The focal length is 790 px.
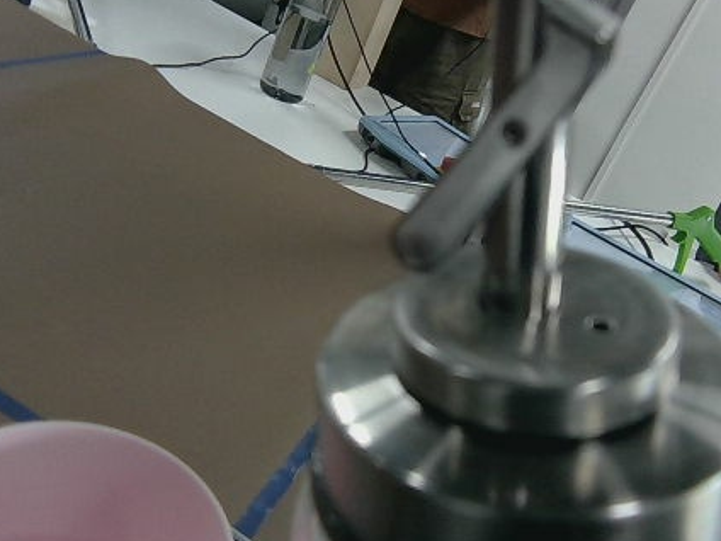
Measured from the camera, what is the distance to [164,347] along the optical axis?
443mm

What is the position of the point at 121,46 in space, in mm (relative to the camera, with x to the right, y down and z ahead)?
(-326, -307, 1088)

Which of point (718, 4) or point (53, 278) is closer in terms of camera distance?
point (53, 278)

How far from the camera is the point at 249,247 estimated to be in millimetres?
566

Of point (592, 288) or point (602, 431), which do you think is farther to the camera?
point (592, 288)

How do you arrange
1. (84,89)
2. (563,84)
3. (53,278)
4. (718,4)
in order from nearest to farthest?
(563,84) < (53,278) < (84,89) < (718,4)

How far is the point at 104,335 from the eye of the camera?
1.421ft

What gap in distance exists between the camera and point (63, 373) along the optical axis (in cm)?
40.0

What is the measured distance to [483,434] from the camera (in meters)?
0.139

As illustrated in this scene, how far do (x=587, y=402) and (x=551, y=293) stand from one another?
0.96 inches

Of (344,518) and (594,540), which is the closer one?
(594,540)

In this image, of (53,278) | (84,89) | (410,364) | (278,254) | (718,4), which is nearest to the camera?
(410,364)

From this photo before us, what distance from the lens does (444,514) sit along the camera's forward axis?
0.133 m

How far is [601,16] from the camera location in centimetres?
12.4

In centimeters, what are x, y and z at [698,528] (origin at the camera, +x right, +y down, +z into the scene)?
(5.8, 4.4, 13.3)

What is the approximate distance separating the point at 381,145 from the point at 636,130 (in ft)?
5.073

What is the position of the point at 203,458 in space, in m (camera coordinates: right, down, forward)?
(-0.074, 0.089, 0.389)

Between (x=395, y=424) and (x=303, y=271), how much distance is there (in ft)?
1.390

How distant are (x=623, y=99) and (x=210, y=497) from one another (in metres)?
2.395

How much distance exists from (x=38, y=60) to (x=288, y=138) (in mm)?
395

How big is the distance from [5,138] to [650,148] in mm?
2181

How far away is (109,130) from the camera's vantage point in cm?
63.5

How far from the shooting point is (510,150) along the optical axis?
0.418 ft
